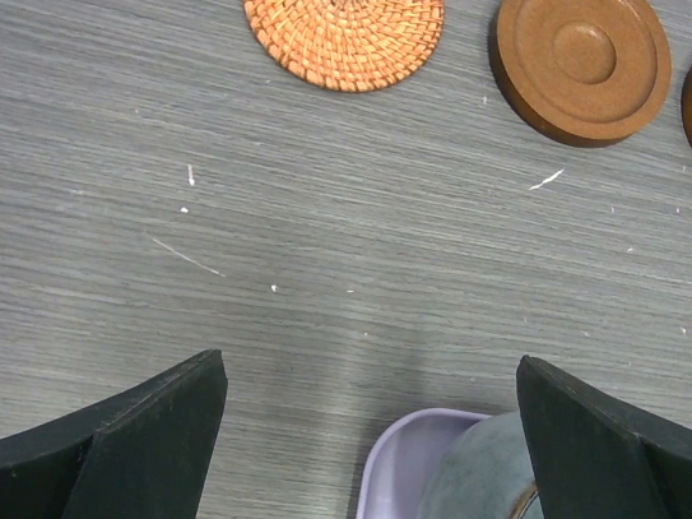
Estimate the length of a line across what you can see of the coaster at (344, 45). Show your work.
Actual span ≈ 9.0 cm
Edge pixels: (264, 45), (435, 45)
Apparent span = 435 - 264 = 171 px
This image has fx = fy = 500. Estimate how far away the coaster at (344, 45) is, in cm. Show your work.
Distance = focal length * actual span / apparent span = 500 * 9.0 / 171 = 26.3 cm
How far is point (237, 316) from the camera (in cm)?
23.2
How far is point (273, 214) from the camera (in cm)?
24.3
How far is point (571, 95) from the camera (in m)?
0.275
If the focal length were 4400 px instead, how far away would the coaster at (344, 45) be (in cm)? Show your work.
Distance = focal length * actual span / apparent span = 4400 * 9.0 / 171 = 231.6 cm
